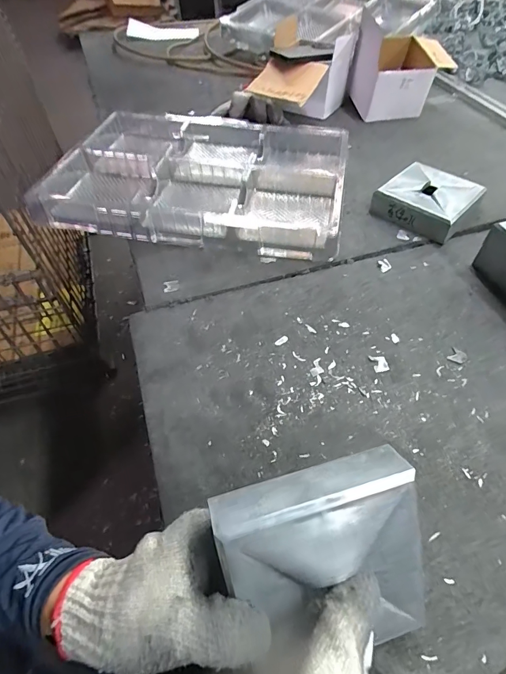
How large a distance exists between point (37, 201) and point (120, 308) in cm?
94.5

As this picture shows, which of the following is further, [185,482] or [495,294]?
[495,294]

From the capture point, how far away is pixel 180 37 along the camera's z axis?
1179 millimetres

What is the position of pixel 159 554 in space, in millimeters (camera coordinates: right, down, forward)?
(-60, 141, 248)

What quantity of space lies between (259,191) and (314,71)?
296 mm

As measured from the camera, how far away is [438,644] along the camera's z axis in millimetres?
274

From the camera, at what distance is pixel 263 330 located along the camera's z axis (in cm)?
48.1

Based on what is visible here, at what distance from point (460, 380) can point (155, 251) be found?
0.438m

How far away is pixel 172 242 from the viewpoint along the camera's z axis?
1.894 ft

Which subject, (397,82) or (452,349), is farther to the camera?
(397,82)

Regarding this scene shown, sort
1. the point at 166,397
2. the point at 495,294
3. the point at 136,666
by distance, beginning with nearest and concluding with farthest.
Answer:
1. the point at 136,666
2. the point at 166,397
3. the point at 495,294

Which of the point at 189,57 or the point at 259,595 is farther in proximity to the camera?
the point at 189,57

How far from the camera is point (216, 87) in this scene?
0.952m

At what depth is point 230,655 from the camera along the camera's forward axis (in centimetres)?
20.8

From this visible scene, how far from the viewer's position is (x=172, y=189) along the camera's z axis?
674mm

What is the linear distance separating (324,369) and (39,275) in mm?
805

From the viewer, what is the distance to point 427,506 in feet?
1.102

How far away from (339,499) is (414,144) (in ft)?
2.592

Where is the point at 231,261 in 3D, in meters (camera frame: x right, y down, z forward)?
(-0.029, -0.106, 0.554)

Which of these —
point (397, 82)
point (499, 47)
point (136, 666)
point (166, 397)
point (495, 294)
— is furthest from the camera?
point (499, 47)

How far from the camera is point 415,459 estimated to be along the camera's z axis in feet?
1.203

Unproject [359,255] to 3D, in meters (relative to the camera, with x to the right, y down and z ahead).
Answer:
(0.154, -0.118, 0.557)

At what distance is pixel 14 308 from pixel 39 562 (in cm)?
88.8
